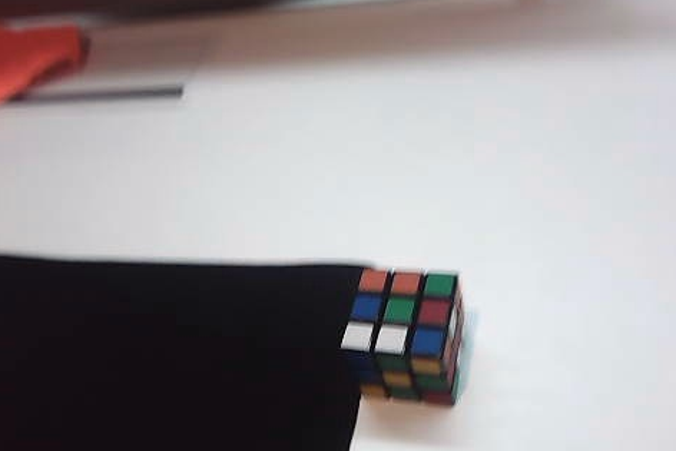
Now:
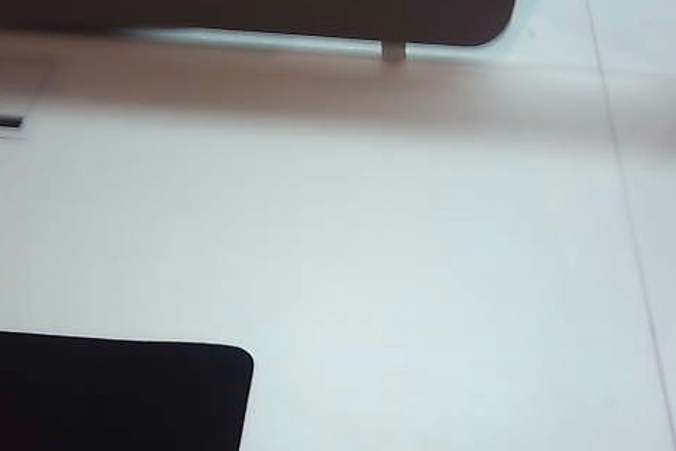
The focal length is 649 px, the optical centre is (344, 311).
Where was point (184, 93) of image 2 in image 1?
[322, 48]
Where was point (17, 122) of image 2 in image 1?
[179, 90]
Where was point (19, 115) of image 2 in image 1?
[180, 84]
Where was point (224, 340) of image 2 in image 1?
[356, 259]
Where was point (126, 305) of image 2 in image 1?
[266, 234]
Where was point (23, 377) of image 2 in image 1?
[179, 297]
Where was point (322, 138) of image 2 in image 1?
[455, 69]
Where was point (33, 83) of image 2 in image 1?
[193, 58]
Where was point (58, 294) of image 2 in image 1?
[209, 228]
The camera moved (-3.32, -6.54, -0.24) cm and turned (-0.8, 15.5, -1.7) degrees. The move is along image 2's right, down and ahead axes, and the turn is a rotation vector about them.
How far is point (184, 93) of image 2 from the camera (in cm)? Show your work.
Same point in image 1: (322, 48)
Lens distortion: small
Corrected for the turn = (322, 48) rotated by (0.8, -15.5, 1.7) degrees = (148, 22)
Shift in y = 22 − 93 = -71 px
Pixels from centre = 22 − 311 = -289 px
Depth = (focal length × move down − pixels from centre × move ahead) / shift = (649 × (-6.54) − (-289) × (-0.24)) / (-71) = (-4244.46 − 69.36) / (-71) = -4313.82 / (-71) = 60.8 cm
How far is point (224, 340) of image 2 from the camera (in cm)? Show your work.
Same point in image 1: (356, 259)
Lens distortion: small
Corrected for the turn = (356, 259) rotated by (0.8, -15.5, 1.7) degrees = (179, 246)
Shift in y = 246 − 340 = -94 px
Pixels from centre = 246 − 311 = -65 px
Depth = (focal length × move down − pixels from centre × move ahead) / shift = (649 × (-6.54) − (-65) × (-0.24)) / (-94) = (-4244.46 − 15.6) / (-94) = -4260.06 / (-94) = 45.3 cm
